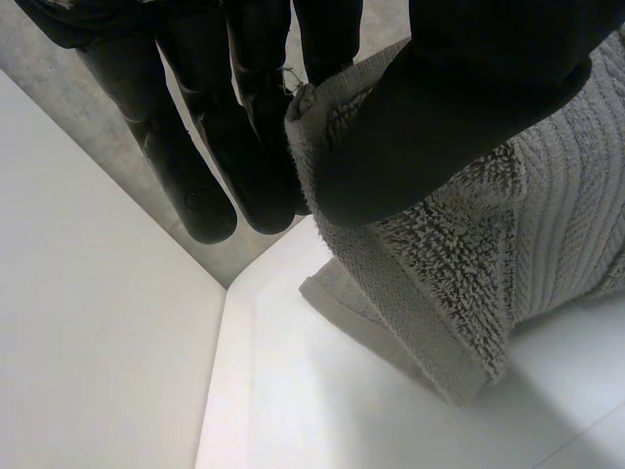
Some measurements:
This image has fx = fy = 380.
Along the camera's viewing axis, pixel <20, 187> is 45 cm out.
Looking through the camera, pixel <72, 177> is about 54 cm away.
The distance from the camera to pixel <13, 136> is 50 cm.
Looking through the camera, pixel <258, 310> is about 50 cm away.
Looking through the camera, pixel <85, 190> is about 55 cm away.
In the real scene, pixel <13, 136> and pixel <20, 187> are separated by 11 cm, point to point.
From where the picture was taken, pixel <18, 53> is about 54 cm away.
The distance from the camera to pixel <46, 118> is 57 cm.
